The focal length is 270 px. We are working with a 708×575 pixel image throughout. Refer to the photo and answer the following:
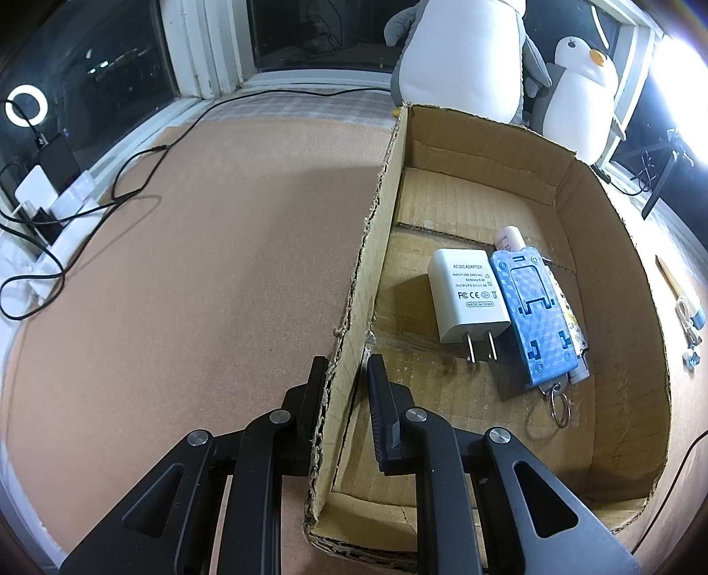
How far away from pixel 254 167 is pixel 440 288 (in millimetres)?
204

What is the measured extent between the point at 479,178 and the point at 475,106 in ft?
0.42

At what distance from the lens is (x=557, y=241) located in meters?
0.17

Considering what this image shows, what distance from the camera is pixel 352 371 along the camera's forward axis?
0.342 feet

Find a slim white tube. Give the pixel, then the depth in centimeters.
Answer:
(509,237), 15.0 centimeters

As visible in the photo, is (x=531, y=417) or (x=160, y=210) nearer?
(x=531, y=417)

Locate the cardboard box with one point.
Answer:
[620, 283]

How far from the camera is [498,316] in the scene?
0.398ft

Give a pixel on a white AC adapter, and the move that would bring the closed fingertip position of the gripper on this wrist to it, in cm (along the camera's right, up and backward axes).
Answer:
[467,301], offset (5.8, 3.1, 0.5)

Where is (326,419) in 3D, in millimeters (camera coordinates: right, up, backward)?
(-7, -35, -70)

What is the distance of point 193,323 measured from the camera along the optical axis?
0.15 metres

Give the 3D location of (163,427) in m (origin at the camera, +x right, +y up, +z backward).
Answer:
(-0.106, -0.076, -0.114)

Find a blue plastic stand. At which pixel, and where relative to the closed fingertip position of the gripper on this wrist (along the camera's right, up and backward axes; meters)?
(533,316), offset (0.099, 0.023, 0.009)

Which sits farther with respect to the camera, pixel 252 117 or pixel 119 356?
pixel 252 117

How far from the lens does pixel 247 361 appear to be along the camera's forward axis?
0.14 meters

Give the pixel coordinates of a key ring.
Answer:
(559, 405)

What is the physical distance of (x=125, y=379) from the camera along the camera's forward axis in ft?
0.41

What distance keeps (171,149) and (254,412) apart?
0.35 metres

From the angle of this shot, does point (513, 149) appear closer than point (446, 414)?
No

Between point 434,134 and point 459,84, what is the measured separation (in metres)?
0.12

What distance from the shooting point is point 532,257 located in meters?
0.14

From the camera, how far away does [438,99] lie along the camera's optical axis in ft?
0.82
